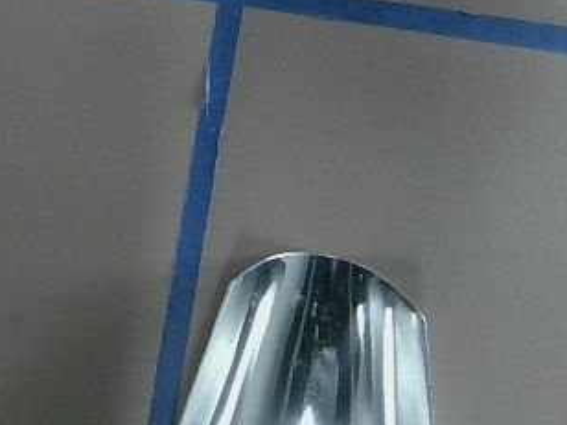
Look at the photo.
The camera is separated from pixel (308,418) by 31 centimeters.
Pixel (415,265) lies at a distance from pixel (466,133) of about 5 centimeters.
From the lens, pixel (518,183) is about 33 centimeters away.
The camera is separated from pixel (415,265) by 33 centimeters.
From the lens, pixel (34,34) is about 32 centimeters away.
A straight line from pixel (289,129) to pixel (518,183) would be 9 centimeters long.
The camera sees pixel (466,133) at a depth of 33 centimeters.
